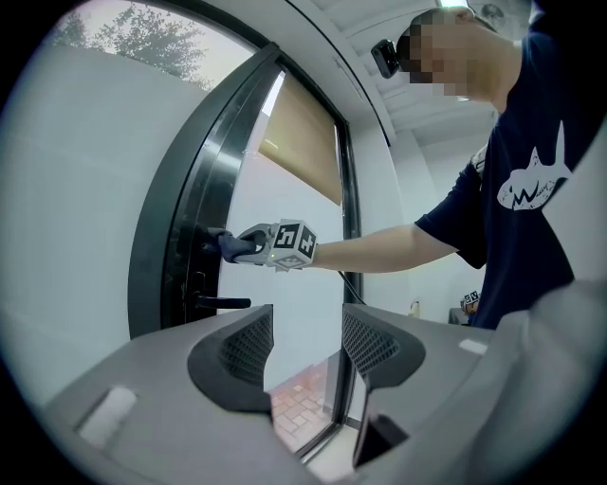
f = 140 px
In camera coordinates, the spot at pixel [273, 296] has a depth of 43.7cm.
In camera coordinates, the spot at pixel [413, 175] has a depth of 115.4cm.
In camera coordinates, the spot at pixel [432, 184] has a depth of 105.3cm.
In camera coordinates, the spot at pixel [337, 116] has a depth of 101.5cm.
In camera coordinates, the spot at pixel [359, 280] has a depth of 79.1cm.
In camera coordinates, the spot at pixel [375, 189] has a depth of 89.4cm.
